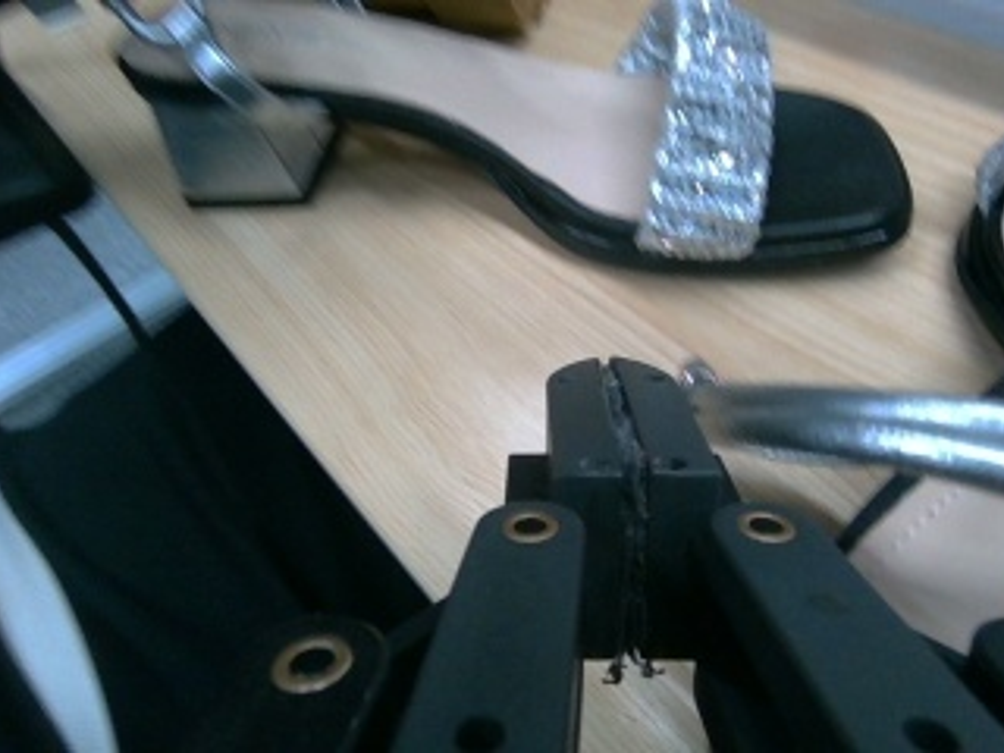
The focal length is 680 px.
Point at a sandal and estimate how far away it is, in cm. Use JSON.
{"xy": [685, 205], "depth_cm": 17.7}
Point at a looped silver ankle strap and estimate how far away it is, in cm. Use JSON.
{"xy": [698, 45], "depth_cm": 18.7}
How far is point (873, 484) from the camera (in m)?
0.155
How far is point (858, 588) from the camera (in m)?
0.061
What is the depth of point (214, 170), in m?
0.227
